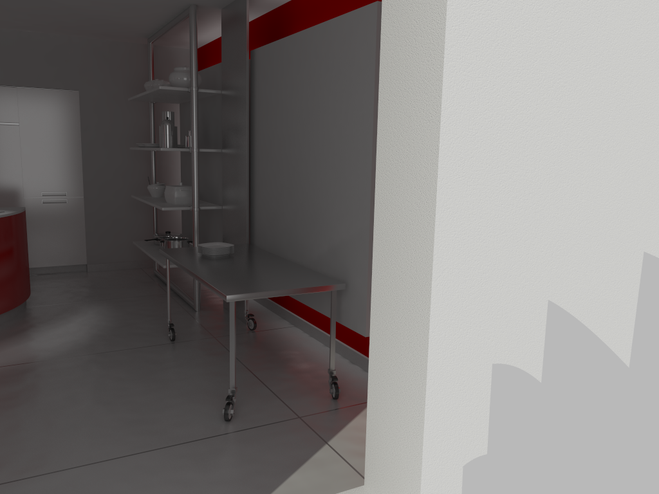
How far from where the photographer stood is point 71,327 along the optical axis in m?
4.57

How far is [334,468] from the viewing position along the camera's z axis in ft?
8.55

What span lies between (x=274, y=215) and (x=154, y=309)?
5.40ft

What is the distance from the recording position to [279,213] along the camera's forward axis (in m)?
4.18

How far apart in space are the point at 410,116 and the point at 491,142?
0.24 m

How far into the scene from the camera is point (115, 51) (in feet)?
20.9

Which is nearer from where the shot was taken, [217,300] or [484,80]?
[484,80]

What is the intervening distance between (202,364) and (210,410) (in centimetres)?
72

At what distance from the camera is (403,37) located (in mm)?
1623

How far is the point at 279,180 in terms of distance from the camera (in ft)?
13.6

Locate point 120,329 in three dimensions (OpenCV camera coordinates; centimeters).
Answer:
(-166, 66, 453)

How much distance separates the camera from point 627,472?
2194 mm

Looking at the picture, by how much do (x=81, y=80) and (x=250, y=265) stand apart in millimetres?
3888

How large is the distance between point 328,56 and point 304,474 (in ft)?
7.62

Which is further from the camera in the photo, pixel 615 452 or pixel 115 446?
pixel 115 446

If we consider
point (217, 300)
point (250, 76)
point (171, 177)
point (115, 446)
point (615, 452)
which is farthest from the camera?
point (171, 177)

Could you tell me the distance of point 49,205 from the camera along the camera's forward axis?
20.7 ft

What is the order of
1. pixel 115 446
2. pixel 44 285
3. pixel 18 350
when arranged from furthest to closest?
1. pixel 44 285
2. pixel 18 350
3. pixel 115 446

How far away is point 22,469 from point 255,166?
2697 mm

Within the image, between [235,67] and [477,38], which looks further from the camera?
[235,67]

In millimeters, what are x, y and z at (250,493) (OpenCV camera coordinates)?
(-332, 1038, 2401)

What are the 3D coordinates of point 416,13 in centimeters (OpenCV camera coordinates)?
(24, -64, 156)

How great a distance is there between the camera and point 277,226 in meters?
4.23
